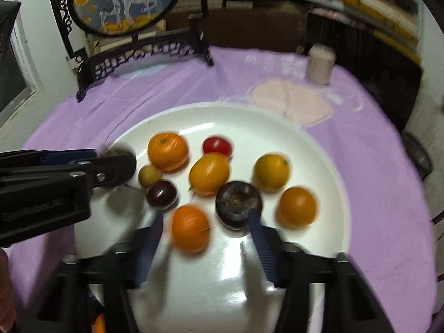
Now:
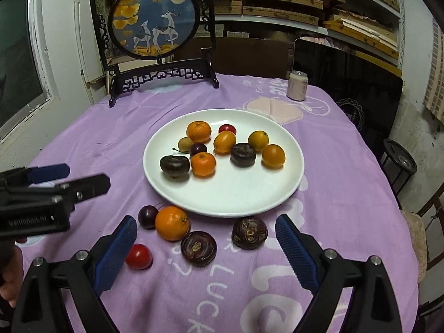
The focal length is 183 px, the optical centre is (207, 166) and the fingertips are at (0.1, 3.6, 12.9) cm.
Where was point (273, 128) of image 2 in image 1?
[297, 141]
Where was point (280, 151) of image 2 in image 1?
[310, 203]
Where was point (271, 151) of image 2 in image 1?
[295, 204]
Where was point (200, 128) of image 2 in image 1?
[168, 148]
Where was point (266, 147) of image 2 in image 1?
[287, 191]
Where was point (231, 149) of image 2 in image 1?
[221, 195]
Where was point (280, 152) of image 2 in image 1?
[310, 204]
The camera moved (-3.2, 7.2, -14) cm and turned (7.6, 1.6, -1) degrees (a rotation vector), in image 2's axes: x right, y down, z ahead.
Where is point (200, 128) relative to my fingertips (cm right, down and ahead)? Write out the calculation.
In image 1: (168, 148)
Lens distortion: small
Corrected for the turn = (168, 148) rotated by (-7.6, -1.6, 1) degrees = (163, 172)
Shift in y = 172 - 128 = 44 px
Pixels from centre = 172 - 166 = 6 px
Depth = (focal length * move down - pixels from centre * move ahead) / shift = (183 * 7.2 - 6 * (-14)) / 44 = (1317.6 - (-84)) / 44 = 1401.6 / 44 = 31.9 cm
Right of the camera = (x - centre x) * depth / focal length = (200 - 207) * 31.9 / 183 = -1.2 cm
Down from the camera = (y - centre y) * depth / focal length = (128 - 166) * 31.9 / 183 = -6.6 cm
From the fingertips = (right, down, depth) - fingertips = (-1.2, -6.6, 31.9) - (0.1, 3.6, 12.9) = (-1.3, -10.2, 19.0) cm
Is that point where the fingertips would close? no
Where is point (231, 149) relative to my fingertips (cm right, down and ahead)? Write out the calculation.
In image 1: (221, 195)
Lens distortion: small
Corrected for the turn = (221, 195) rotated by (-7.6, -1.6, 1) degrees = (215, 221)
Shift in y = 221 - 149 = 72 px
Pixels from centre = 221 - 166 = 55 px
Depth = (focal length * move down - pixels from centre * move ahead) / shift = (183 * 7.2 - 55 * (-14)) / 72 = (1317.6 - (-770)) / 72 = 2087.6 / 72 = 29.0 cm
Right of the camera = (x - centre x) * depth / focal length = (231 - 207) * 29.0 / 183 = 3.8 cm
Down from the camera = (y - centre y) * depth / focal length = (149 - 166) * 29.0 / 183 = -2.7 cm
From the fingertips = (right, down, depth) - fingertips = (3.8, -2.7, 29.0) - (0.1, 3.6, 12.9) = (3.7, -6.3, 16.1) cm
Is that point where the fingertips would close? no
